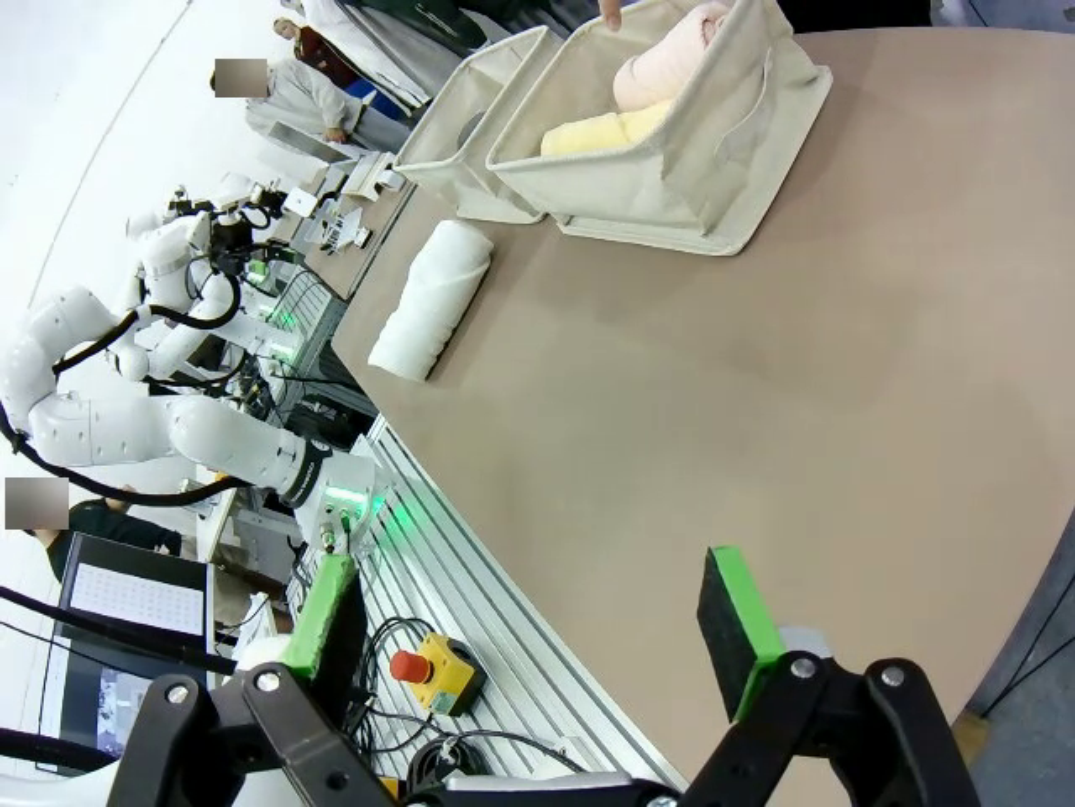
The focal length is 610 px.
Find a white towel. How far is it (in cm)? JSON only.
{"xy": [449, 268], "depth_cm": 72.8}
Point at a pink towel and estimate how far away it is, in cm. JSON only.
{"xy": [650, 76], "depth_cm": 49.4}
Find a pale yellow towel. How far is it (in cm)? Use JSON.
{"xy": [613, 130], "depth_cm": 53.6}
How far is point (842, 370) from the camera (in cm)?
35.2
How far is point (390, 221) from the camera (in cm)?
202.7
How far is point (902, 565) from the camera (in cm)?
27.9
